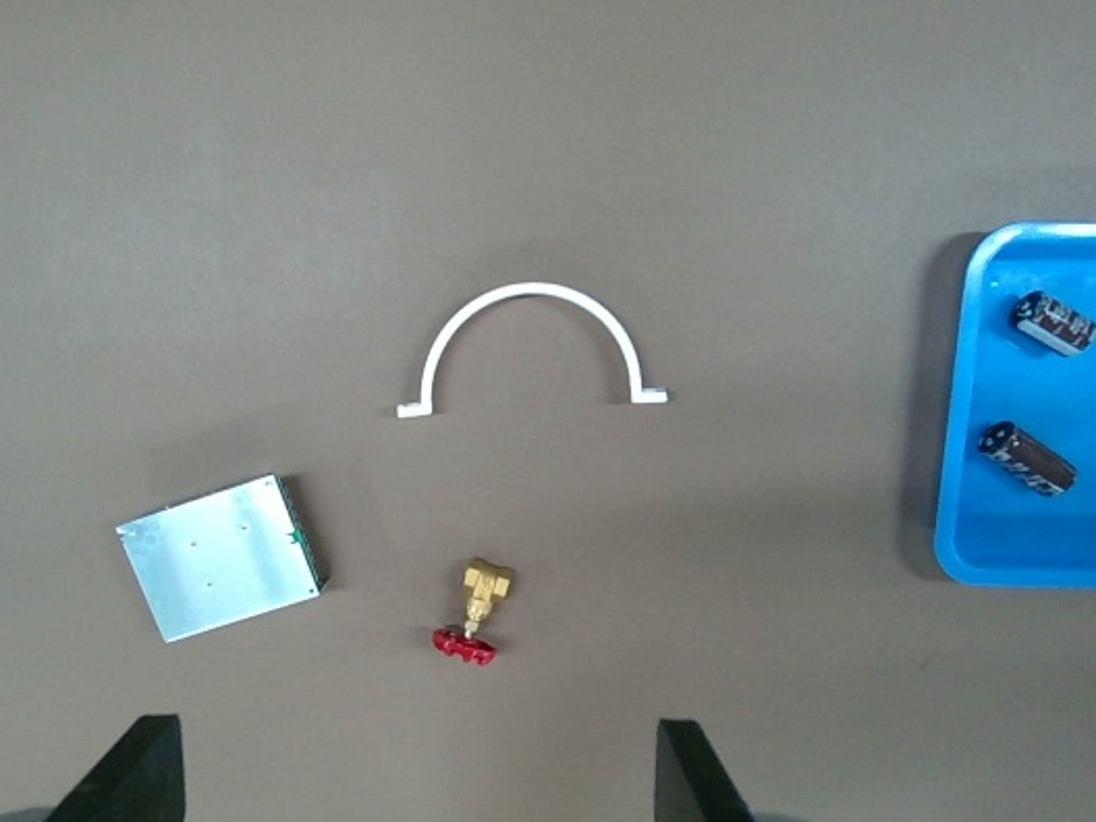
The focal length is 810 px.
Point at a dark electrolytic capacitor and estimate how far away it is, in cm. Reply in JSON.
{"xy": [1005, 441], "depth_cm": 58.0}
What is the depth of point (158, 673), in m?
0.66
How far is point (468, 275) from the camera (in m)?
0.60
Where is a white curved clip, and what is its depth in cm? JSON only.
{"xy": [534, 289], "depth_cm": 57.8}
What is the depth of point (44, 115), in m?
0.59
